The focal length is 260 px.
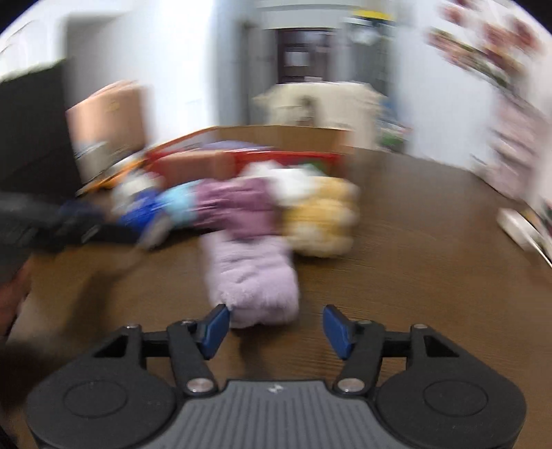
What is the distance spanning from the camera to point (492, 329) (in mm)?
158

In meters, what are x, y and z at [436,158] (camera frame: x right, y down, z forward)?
(0.837, -0.478, 1.105)

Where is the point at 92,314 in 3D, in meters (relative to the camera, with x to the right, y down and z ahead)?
(-0.169, 0.059, 0.184)

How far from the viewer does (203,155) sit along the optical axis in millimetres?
327

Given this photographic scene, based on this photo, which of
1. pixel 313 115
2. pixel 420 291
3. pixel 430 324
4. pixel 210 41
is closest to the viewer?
pixel 430 324

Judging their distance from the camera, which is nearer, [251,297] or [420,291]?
[251,297]

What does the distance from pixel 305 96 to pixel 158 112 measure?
2510 mm

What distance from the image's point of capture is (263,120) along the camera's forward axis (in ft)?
13.582

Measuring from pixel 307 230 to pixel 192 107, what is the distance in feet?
9.924

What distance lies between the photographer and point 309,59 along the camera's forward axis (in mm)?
3633

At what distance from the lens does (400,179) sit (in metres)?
0.431

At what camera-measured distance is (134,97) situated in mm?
576

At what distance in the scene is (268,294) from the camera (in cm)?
15.1

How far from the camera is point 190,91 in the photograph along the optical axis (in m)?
2.427

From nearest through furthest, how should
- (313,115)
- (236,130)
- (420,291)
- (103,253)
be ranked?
(420,291) < (103,253) < (236,130) < (313,115)

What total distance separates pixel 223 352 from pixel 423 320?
15.5 centimetres

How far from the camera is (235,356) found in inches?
6.37

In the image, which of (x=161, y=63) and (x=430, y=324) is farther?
(x=161, y=63)

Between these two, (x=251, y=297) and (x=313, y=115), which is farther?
(x=313, y=115)

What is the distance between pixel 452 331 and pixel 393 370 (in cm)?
6.9

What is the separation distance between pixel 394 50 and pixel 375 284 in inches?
118.63

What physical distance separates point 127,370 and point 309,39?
16.537 feet

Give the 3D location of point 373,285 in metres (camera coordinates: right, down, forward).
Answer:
(0.084, 0.031, 0.214)
